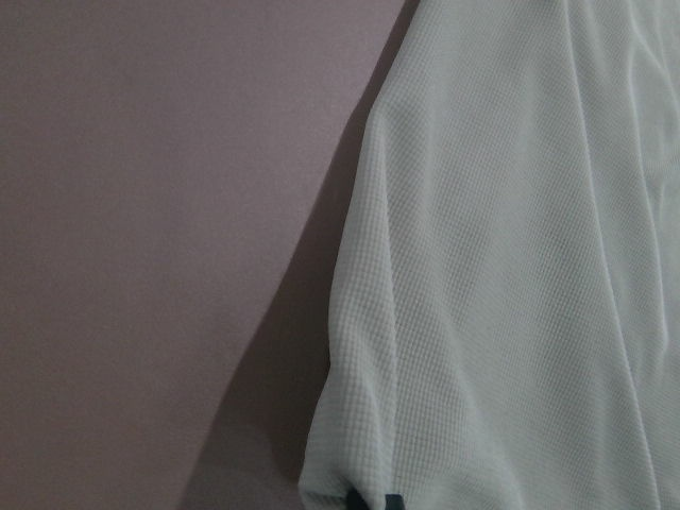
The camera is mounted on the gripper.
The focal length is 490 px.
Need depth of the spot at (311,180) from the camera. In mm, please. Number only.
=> 195
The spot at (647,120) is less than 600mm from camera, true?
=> yes
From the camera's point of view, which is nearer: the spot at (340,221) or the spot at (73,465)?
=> spot at (73,465)
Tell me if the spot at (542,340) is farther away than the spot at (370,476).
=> yes
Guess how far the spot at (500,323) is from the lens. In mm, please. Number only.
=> 236
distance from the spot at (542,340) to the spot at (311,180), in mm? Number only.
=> 148
